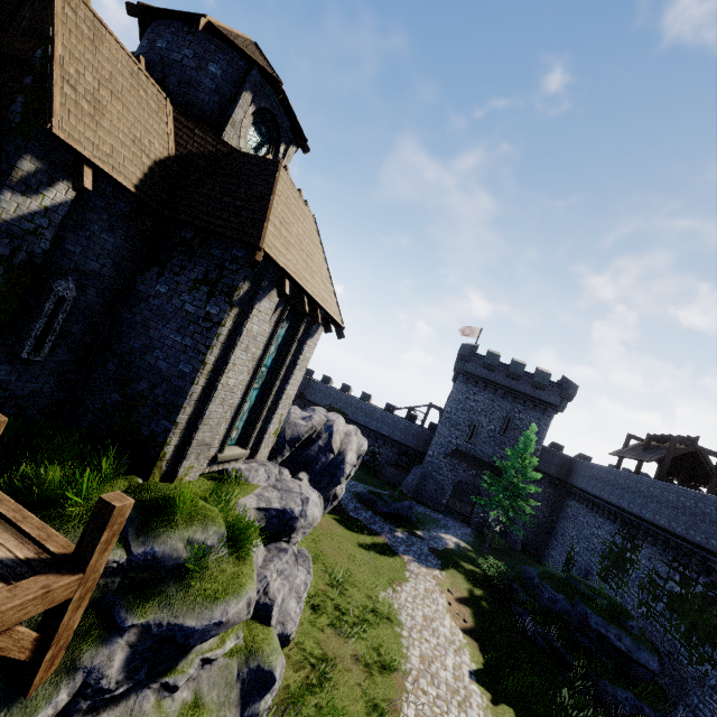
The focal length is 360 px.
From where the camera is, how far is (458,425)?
37.5 meters

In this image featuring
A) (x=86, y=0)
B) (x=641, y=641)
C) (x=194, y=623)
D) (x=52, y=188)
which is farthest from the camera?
(x=641, y=641)

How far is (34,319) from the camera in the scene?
24.5ft

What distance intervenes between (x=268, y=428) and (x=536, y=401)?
1242 inches

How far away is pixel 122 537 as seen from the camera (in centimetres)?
646

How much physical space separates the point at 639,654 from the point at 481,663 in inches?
321

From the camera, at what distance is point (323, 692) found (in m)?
9.40

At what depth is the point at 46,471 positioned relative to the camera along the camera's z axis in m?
7.03

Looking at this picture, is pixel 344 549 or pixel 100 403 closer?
pixel 100 403

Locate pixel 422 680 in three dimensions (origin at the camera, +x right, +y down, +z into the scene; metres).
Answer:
(2.12, 10.62, 11.82)

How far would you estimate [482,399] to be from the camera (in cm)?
3744

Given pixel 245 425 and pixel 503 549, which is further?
pixel 503 549

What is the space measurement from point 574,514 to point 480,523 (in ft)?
27.7

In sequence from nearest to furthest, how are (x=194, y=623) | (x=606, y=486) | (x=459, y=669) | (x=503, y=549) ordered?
(x=194, y=623)
(x=459, y=669)
(x=606, y=486)
(x=503, y=549)

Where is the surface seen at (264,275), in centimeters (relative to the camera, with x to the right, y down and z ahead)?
(-234, -209, 897)

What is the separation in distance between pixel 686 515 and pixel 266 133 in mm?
27620

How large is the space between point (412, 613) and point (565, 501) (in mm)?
27780

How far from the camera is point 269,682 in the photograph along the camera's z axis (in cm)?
766

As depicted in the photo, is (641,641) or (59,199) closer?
(59,199)

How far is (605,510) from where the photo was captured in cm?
2762

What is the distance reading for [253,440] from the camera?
12156mm

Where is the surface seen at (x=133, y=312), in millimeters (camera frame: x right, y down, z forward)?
(-5585, -1156, 8914)

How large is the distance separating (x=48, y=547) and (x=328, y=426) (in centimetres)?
1122
